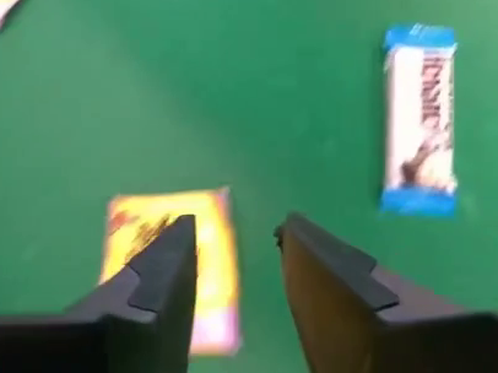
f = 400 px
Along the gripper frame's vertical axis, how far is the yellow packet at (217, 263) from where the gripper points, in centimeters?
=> 6.5 cm down
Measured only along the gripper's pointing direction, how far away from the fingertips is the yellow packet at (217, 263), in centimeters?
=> 7.8 cm
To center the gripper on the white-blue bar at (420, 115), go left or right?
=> right
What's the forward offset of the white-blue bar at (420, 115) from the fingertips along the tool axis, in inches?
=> 3.8 in
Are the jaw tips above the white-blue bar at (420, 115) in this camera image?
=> no
